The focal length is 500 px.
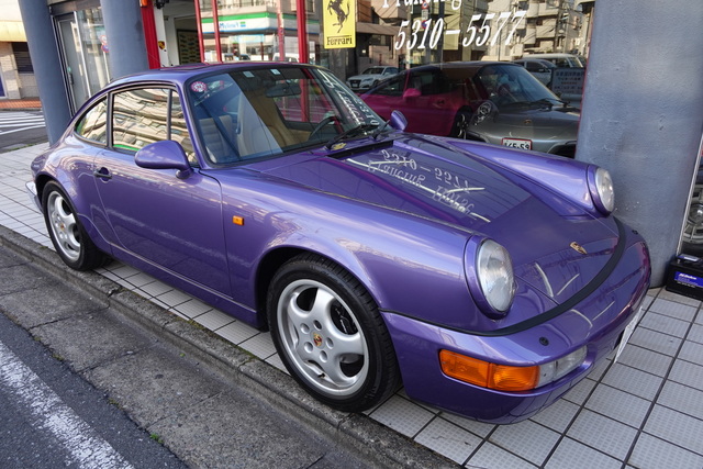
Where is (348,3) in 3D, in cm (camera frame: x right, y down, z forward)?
(-3, -274, 598)

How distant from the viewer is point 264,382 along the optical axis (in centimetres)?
251

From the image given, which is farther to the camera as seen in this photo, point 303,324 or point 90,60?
point 90,60

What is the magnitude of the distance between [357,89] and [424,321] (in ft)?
16.2

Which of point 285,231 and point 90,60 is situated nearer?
point 285,231

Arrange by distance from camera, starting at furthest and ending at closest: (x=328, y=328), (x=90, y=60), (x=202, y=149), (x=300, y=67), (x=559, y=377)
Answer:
(x=90, y=60), (x=300, y=67), (x=202, y=149), (x=328, y=328), (x=559, y=377)

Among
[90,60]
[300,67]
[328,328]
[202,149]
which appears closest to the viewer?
[328,328]

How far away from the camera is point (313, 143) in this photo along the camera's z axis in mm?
2830

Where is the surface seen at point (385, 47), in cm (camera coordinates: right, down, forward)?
(40, -225, 607)

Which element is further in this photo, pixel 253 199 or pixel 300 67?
pixel 300 67

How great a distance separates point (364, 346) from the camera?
2.05 m

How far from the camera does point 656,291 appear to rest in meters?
3.42

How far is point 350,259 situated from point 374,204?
0.88 feet

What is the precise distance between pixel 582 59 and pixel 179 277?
4.01 meters

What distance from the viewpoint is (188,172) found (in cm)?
260

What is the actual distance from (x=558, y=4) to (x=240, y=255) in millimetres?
4208

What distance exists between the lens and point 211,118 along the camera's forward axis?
2.71 m

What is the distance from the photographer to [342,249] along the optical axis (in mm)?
2012

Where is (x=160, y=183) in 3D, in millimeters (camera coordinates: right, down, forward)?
(-1049, -278, 2773)

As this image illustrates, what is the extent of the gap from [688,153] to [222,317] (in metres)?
3.13

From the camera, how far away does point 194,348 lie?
114 inches

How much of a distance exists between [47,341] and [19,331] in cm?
29

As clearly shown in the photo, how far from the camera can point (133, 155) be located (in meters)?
3.09
